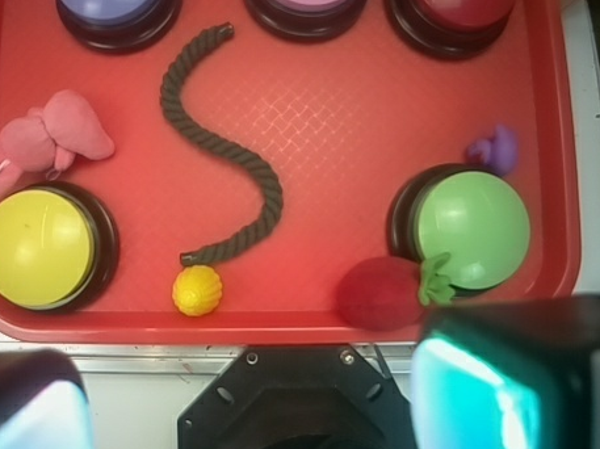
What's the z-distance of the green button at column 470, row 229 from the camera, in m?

0.253

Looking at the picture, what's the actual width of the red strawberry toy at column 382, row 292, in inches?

1.7

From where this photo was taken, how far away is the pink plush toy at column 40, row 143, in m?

0.254

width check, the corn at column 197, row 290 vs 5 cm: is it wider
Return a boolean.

false

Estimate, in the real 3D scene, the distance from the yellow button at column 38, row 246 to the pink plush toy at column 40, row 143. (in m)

0.061

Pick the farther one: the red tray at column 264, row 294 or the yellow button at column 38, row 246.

red tray

